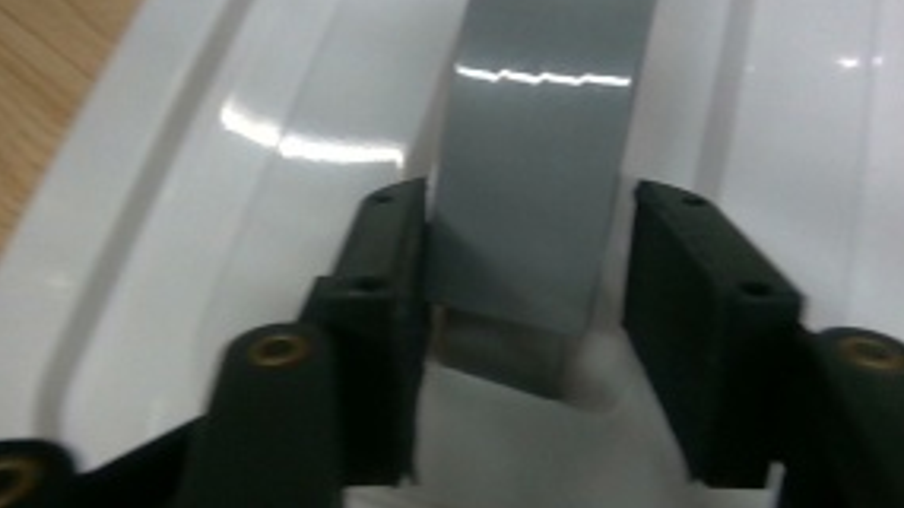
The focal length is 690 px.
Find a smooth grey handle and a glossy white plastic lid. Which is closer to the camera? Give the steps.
Smooth grey handle: pixel (569, 52), depth ≈ 8.2 cm
Glossy white plastic lid: pixel (883, 68), depth ≈ 13.9 cm
Comparison: 8.2 < 13.9
Answer: smooth grey handle
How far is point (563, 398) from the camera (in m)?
0.11
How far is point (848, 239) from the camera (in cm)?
12.5
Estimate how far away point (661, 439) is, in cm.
11.2
